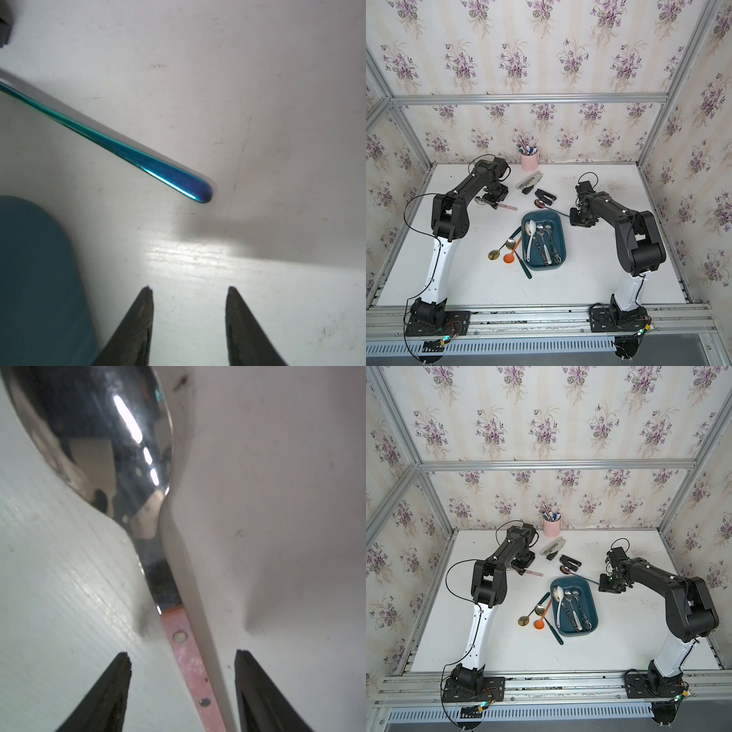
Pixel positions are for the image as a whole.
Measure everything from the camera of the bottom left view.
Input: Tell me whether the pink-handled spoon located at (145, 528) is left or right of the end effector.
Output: Left.
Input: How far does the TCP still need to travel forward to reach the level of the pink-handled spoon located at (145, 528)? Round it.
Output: 1 centimetre.
